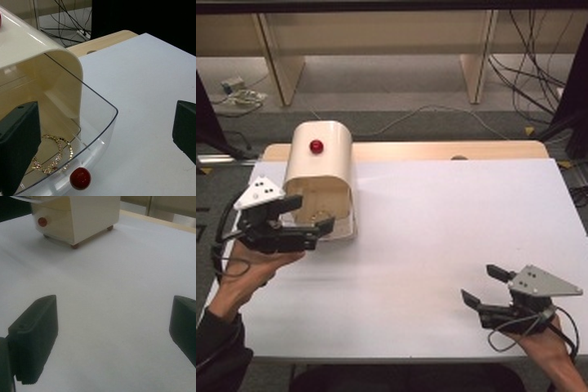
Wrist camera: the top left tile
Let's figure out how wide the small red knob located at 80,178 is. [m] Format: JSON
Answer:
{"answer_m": 0.016}
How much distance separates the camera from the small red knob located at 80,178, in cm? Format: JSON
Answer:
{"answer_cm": 13.8}
